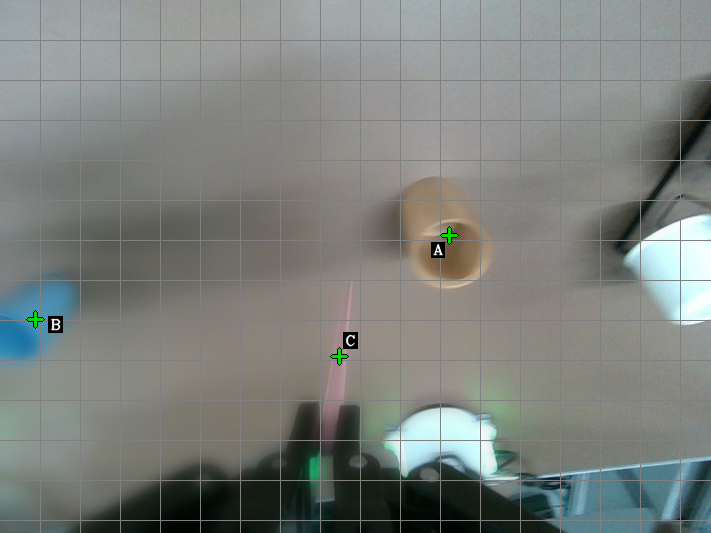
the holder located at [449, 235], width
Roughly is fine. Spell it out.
seven centimetres

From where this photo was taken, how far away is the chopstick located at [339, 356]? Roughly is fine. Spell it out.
twenty-two centimetres

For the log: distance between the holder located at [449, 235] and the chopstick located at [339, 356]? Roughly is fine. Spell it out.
thirty-five centimetres

